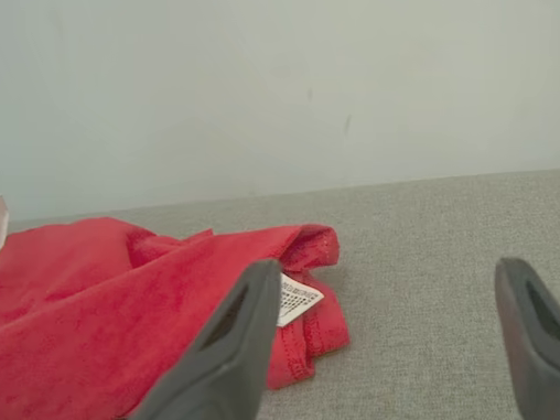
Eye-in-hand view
Find the difference in distance from the camera, the point at 366,8 versus the point at 282,236. Report lengths in centimetres. Answer in a sentence.
That's about 22.2 centimetres.

What's the depth to the point at 115,92? Report lengths in centimetres. Tell me briefly.
Estimated at 57.6 centimetres.

Find the depth of the point at 313,384. Report lengths in centimetres. Tell me briefly.
Approximately 22.8 centimetres.

